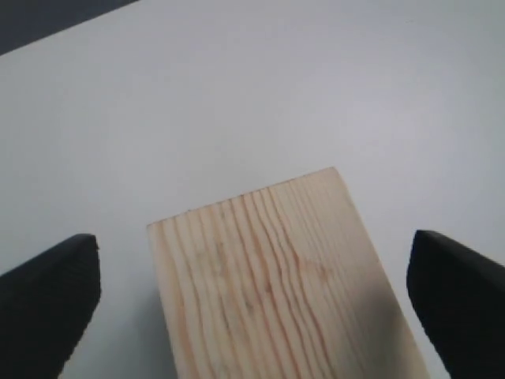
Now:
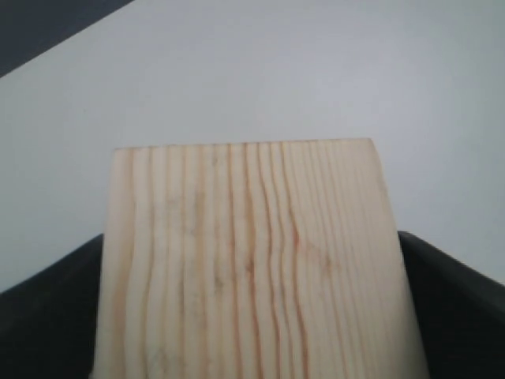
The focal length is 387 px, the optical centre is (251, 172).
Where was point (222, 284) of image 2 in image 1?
moved
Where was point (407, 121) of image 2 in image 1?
[468, 172]
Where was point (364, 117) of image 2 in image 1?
[415, 159]
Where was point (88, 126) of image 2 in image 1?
[81, 124]
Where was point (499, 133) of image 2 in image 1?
out of view
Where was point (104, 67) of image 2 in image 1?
[112, 58]
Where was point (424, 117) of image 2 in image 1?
[489, 170]
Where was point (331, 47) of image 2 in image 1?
[382, 71]
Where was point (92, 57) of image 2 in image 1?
[100, 44]
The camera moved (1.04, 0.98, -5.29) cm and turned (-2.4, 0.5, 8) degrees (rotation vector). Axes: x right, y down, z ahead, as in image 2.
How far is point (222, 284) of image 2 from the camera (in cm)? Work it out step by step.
In image 1: it moved, so can't triangulate
Depth by eye ~ 8.7 cm
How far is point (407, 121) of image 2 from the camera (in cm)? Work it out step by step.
In image 1: (468, 172)
Lens distortion: small
With the camera's turn undone = (468, 172) rotated by (2.4, -0.5, -8) degrees = (461, 126)
Disparity in x = 461 - 407 = 54 px
Pixels from centre = 461 - 251 = 210 px
Depth = (focal length * move right - pixels from centre * move ahead) / disparity = (387 * 1.04 - 210 * (-5.29)) / 54 = (402.48 - (-1110.9)) / 54 = 1513.38 / 54 = 28.0 cm
